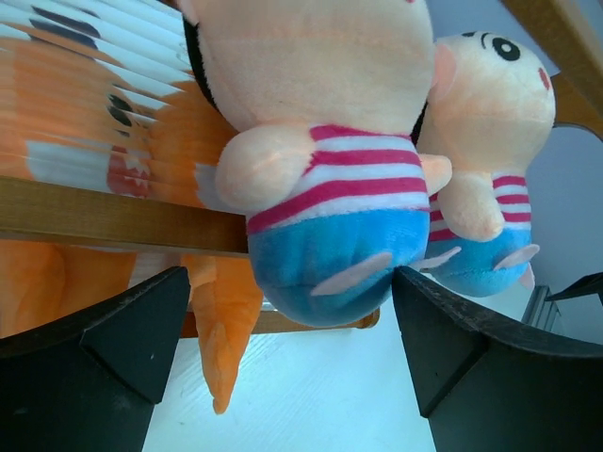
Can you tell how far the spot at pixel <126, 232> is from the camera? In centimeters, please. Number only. 14
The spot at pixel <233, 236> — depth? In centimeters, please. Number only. 17
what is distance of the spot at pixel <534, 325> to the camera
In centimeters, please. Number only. 76
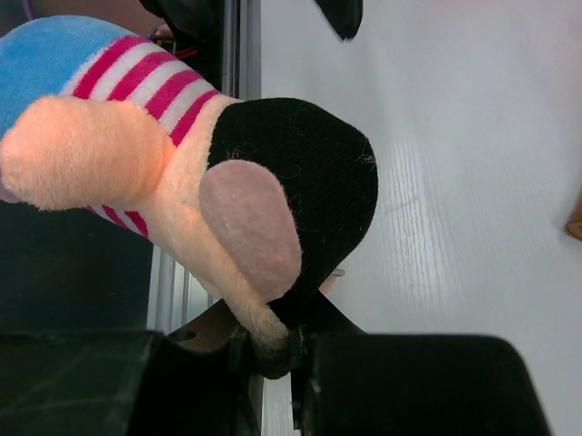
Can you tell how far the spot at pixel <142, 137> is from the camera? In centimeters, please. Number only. 10
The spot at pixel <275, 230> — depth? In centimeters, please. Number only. 8
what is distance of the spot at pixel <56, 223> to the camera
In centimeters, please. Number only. 46
